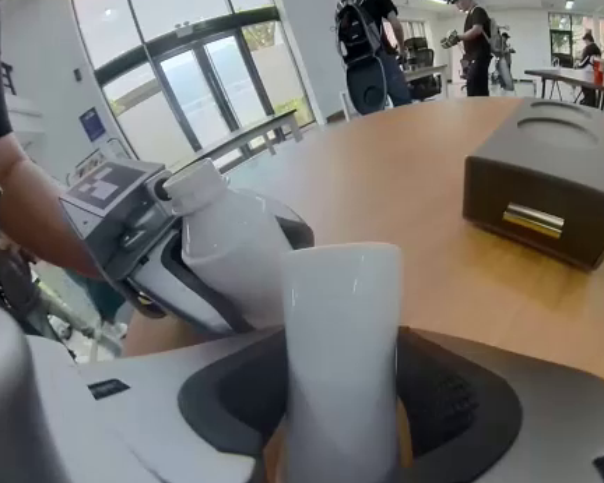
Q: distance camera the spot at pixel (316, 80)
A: Approx. 14.5ft.
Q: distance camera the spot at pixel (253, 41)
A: Approx. 11.9ft.
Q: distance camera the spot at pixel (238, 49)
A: Approx. 11.9ft.
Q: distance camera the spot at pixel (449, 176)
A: Approx. 0.8ft.
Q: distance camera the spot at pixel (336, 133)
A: Approx. 2.0ft.
